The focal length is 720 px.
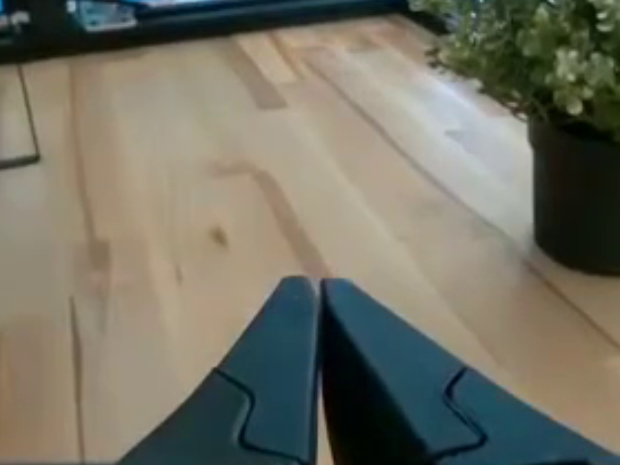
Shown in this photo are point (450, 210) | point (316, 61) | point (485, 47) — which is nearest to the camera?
point (485, 47)

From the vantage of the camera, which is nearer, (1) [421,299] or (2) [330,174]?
(1) [421,299]

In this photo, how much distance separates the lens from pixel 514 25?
0.967 feet

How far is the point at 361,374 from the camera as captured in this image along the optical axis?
0.268 feet

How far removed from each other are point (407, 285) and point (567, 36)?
145 millimetres

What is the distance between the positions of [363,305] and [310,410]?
0.096ft

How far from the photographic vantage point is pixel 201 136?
0.527 metres

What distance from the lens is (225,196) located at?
1.468 feet

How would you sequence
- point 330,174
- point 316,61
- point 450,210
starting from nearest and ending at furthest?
1. point 450,210
2. point 330,174
3. point 316,61

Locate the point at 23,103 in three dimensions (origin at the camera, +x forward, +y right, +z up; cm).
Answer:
(59.2, -24.4, 11.0)

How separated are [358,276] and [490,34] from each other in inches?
5.36

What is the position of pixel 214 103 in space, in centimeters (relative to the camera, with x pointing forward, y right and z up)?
(58.1, -7.9, 10.6)

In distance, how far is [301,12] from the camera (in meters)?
0.753

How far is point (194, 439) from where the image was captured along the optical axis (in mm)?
62

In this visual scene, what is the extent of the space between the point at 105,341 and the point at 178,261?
0.227 ft

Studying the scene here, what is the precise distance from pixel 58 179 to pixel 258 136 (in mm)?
145

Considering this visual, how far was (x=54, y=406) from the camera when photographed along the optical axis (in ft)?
0.990

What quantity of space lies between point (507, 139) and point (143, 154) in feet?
0.838

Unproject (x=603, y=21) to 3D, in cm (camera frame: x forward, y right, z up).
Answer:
(26.5, 10.6, 7.7)

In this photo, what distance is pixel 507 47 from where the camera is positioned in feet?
0.989

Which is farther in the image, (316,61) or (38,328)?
(316,61)

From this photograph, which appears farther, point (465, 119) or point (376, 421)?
point (465, 119)

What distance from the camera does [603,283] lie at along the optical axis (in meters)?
0.366
